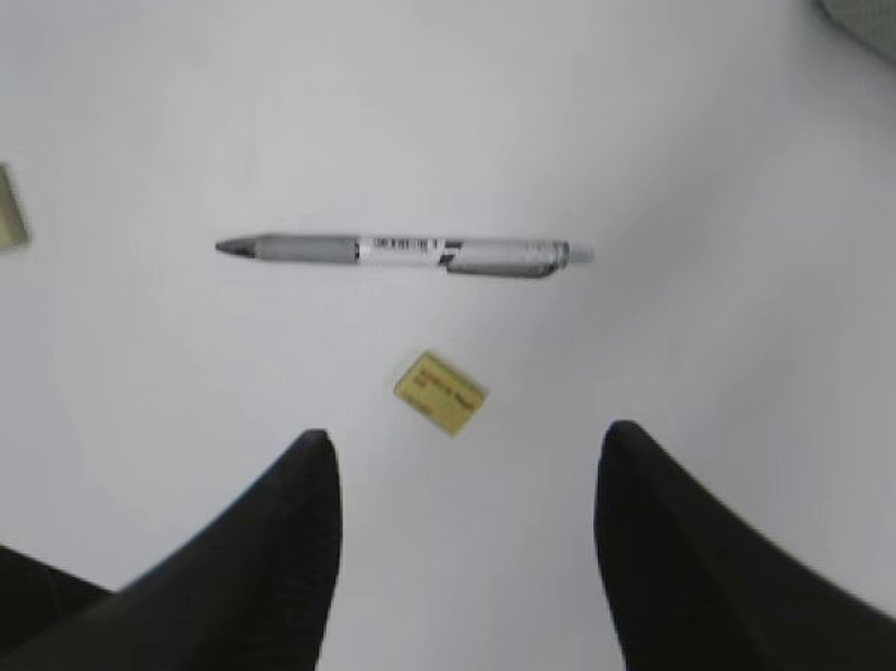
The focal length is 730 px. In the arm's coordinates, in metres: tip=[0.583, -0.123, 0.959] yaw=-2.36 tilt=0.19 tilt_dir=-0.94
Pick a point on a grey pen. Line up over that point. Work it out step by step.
Grey pen: at (404, 251)
Where the gripper would land: (450, 285)
Offset right in the image ≈ -0.018 m
Offset up in the image ≈ 0.015 m
Image right, in the arm's axes = (cos(yaw), sin(yaw)) = (cos(-2.36), sin(-2.36)) = (-0.710, -0.704)
Image up, in the arm's axes = (-sin(yaw), cos(yaw)) = (0.704, -0.710)
Move = offset right × image right + offset up × image up = -0.018 × (-0.710, -0.704) + 0.015 × (0.704, -0.710) = (0.023, 0.002) m
Goal = tip + move = (0.583, -0.123) + (0.023, 0.002) = (0.606, -0.121) m
Length of the move = √(0.023² + 0.002²) = 0.023 m
Lined up before the move (within 0.02 m)? 0.023 ≥ 0.02, so no
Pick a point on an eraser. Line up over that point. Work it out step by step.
Eraser: at (443, 394)
Where the gripper would land: (450, 285)
Offset right in the image ≈ -0.003 m
Offset up in the image ≈ -0.043 m
Image right, in the arm's axes = (cos(yaw), sin(yaw)) = (cos(-2.36), sin(-2.36)) = (-0.710, -0.704)
Image up, in the arm's axes = (-sin(yaw), cos(yaw)) = (0.704, -0.710)
Move = offset right × image right + offset up × image up = -0.003 × (-0.710, -0.704) + (-0.043) × (0.704, -0.710) = (-0.028, 0.033) m
Goal = tip + move = (0.583, -0.123) + (-0.028, 0.033) = (0.555, -0.090) m
Length of the move = √((-0.028)² + 0.033²) = 0.043 m
Lined up before the move (within 0.02 m)? 0.043 ≥ 0.02, so no
